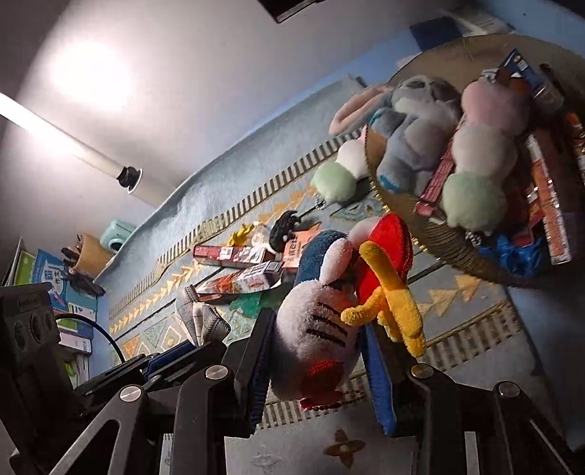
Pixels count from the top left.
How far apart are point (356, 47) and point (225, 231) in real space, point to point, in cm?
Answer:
37.1 cm
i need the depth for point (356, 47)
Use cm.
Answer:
41.3 cm
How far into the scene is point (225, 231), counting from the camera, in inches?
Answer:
16.5 in
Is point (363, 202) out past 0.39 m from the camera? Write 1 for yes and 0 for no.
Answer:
0
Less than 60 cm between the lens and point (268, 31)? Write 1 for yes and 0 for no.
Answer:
1
